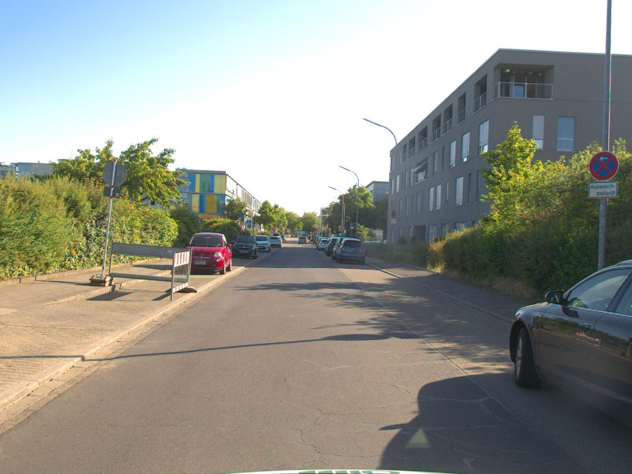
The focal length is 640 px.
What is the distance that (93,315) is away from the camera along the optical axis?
1080 centimetres

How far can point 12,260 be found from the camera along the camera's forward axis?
1453 centimetres

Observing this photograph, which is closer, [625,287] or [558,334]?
[625,287]

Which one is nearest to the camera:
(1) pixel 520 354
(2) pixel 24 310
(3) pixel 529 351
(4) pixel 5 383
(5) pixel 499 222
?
(4) pixel 5 383

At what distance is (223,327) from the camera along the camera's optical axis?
10836mm

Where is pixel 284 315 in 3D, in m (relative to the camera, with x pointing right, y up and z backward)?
(-0.61, -1.45, -12.43)

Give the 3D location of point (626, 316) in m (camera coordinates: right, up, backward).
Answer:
(2.55, -0.62, -5.23)

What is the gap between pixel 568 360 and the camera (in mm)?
5901

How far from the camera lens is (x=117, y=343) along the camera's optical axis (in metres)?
9.00

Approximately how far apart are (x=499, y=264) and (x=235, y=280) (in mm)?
8782

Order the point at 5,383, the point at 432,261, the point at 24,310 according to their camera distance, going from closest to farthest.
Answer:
the point at 5,383, the point at 24,310, the point at 432,261

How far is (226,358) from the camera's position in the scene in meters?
7.97

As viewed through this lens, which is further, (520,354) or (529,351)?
(520,354)

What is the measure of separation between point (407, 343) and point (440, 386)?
9.10ft

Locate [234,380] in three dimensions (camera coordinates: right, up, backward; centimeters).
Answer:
(-86, -144, -675)

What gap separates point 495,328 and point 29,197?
11.0 meters

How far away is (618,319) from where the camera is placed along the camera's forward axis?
17.4 ft

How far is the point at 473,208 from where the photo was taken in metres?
53.5

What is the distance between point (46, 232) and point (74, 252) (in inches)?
108

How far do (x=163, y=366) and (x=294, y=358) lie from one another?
160 centimetres

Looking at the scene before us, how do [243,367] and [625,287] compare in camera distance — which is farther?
[243,367]

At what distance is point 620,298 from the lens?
545 centimetres

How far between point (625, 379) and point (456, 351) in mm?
3992
